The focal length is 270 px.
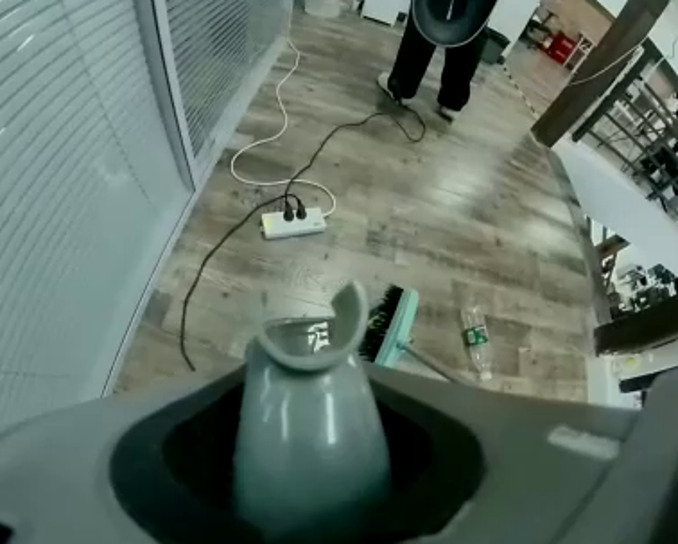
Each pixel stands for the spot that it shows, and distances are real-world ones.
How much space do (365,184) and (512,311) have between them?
0.783 meters

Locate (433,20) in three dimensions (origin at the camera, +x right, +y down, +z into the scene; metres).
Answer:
(0.456, -1.023, 0.857)

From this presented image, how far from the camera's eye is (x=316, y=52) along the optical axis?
140.2 centimetres

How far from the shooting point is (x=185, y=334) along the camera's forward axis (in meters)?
0.690

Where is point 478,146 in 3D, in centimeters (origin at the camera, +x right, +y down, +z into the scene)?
(82.3, -68.5, 141.9)

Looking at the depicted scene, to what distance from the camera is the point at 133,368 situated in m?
0.612

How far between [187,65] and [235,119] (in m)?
0.491

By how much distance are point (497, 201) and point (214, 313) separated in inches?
53.17

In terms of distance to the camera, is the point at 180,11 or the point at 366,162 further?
the point at 366,162

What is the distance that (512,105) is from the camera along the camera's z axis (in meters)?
1.867

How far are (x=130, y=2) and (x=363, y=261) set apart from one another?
3.042 ft

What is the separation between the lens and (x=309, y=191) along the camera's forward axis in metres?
0.980

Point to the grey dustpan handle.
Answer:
(311, 406)

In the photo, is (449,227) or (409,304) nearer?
(409,304)

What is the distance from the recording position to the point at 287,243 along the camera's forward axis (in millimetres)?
880

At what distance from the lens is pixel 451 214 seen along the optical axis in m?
1.140

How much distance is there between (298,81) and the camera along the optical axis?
123.2 cm

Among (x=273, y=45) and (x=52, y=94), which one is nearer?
(x=52, y=94)
